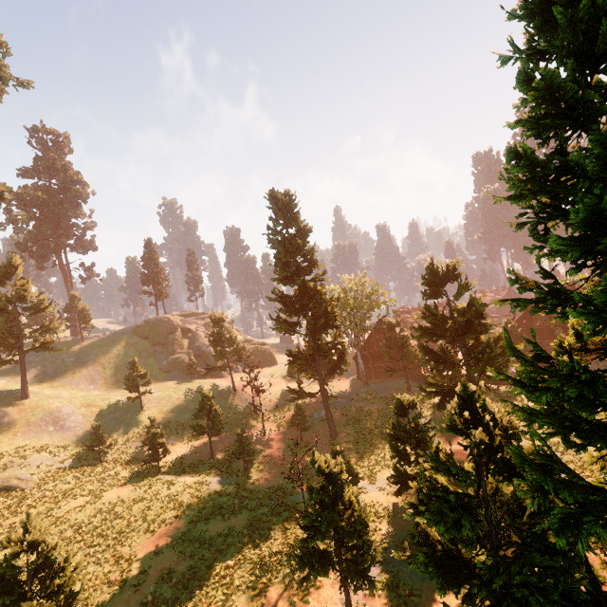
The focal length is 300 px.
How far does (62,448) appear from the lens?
2880 centimetres

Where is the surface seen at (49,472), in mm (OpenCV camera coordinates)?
(-20598, 13745, 24641)

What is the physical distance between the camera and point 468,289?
21422 millimetres

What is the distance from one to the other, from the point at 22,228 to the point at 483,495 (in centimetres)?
7317

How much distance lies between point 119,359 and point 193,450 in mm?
25835

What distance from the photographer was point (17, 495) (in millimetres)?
20938

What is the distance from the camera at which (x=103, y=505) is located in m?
20.1

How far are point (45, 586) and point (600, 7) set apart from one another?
1918 centimetres

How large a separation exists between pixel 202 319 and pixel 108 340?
18.6 meters

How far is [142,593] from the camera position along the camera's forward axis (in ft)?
46.3

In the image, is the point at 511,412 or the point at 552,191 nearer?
the point at 552,191

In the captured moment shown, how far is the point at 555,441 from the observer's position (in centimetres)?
2012

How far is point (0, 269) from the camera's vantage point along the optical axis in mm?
34250

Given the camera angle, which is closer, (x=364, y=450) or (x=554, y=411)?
(x=554, y=411)

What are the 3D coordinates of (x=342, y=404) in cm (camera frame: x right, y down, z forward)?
(460, 1179, 3544)

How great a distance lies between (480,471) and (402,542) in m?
9.05

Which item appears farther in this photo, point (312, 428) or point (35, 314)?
point (35, 314)

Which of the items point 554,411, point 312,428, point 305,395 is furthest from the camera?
point 312,428

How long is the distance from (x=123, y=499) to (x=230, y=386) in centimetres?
2385

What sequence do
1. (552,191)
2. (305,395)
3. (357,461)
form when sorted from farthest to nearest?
(305,395)
(357,461)
(552,191)

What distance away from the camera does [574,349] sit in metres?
6.43

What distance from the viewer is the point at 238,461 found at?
2745 centimetres

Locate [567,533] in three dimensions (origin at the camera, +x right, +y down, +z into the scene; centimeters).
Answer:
(359, 313, 412)
